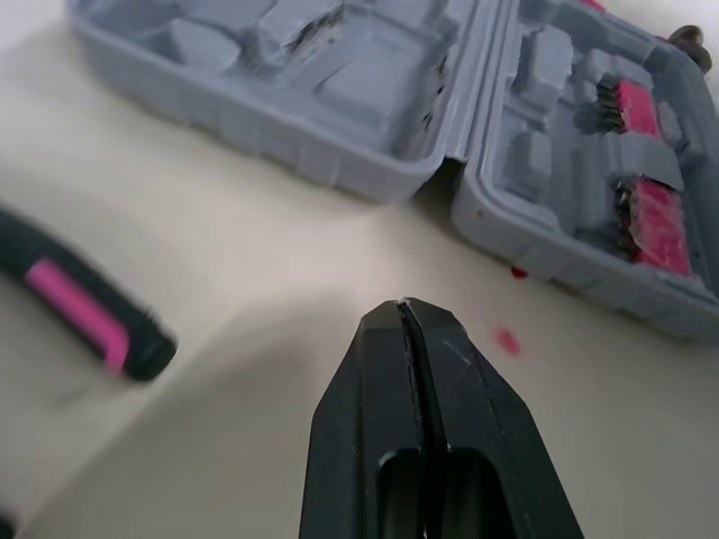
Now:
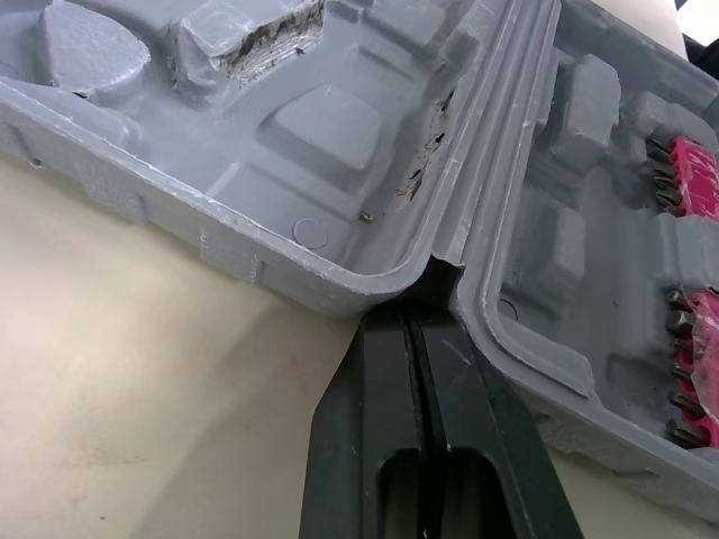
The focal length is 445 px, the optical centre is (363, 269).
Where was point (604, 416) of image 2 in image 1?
moved
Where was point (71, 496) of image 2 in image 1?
hidden
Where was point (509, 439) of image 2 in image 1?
on the gripper
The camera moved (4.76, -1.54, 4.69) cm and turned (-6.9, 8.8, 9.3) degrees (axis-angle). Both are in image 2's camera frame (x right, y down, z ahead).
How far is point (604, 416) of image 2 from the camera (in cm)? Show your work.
In image 1: it moved, so can't triangulate
Depth: about 7.7 cm
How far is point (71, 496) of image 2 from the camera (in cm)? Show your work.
In image 1: hidden, so can't triangulate
Depth: about 6.9 cm
